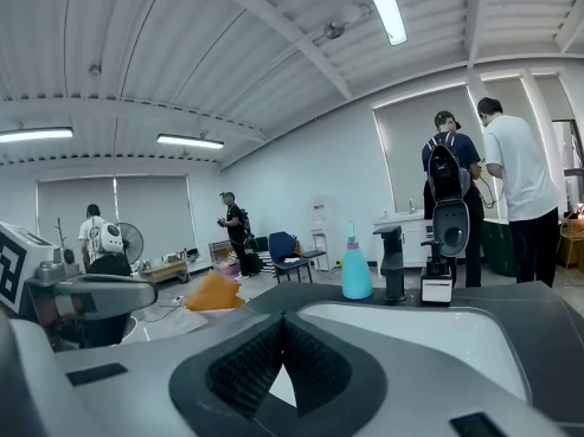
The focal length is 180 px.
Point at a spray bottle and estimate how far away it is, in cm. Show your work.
Position in the image: (357, 268)
Opposite edges: (356, 238), (356, 300)
Size in pixels = 300 - 238 = 62 px
True size ≈ 17.2 cm
Distance = focal length × true size / size in pixels = 180 × 17.2 / 62 = 49.9 cm
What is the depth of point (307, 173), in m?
3.310
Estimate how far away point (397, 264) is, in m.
0.313
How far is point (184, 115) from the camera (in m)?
2.343
